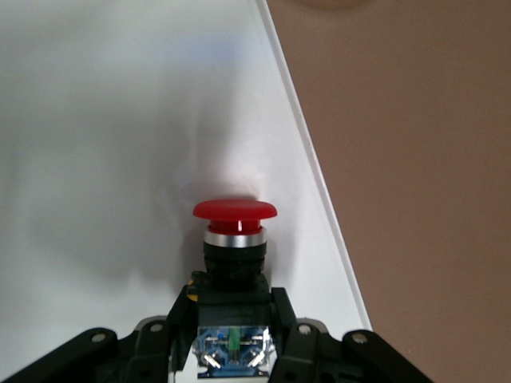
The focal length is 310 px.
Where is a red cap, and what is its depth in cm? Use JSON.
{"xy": [233, 217], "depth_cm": 13.7}
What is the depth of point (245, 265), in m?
0.140
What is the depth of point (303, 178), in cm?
16.8
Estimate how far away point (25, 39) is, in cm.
14.4
